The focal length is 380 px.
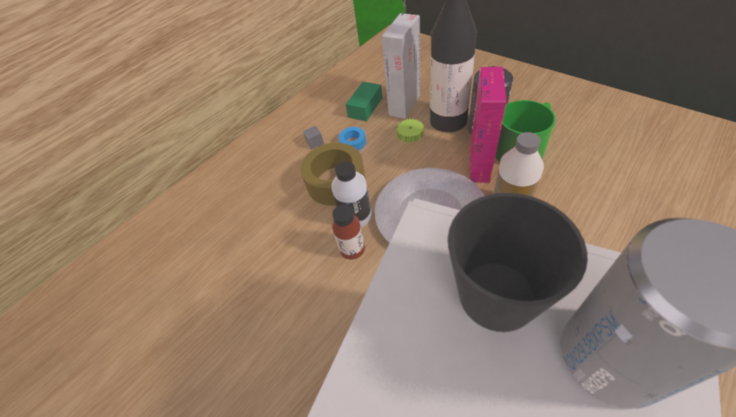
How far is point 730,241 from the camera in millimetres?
177

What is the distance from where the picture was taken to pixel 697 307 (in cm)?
16.1

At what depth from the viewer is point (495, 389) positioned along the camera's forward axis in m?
0.260

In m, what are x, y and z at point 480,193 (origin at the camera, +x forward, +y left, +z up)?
(0.644, -0.190, 0.026)

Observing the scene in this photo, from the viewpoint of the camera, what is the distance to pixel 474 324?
0.948 feet

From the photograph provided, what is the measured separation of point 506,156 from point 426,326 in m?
0.342

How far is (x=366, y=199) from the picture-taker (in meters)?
0.613

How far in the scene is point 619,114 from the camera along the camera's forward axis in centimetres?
74.2

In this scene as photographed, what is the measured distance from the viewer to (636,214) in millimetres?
601

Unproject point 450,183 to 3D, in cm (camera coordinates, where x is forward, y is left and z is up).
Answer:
(67.0, -14.4, 4.3)

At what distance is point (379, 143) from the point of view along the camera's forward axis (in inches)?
30.26

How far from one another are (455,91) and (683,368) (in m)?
0.587

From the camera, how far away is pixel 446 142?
29.45 inches

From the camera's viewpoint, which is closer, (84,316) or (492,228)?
(492,228)

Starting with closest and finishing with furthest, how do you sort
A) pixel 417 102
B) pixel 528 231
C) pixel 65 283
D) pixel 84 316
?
pixel 528 231, pixel 84 316, pixel 65 283, pixel 417 102

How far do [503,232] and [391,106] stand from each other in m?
0.560

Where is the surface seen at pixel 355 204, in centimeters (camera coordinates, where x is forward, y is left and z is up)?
(59.8, 2.0, 0.6)

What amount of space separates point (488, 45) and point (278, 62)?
0.555 meters

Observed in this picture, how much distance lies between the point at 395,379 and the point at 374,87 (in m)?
0.676

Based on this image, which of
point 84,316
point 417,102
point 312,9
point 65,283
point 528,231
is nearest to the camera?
point 528,231

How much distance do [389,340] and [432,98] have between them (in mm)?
548

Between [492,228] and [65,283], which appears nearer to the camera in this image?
[492,228]

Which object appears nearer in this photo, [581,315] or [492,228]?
[581,315]
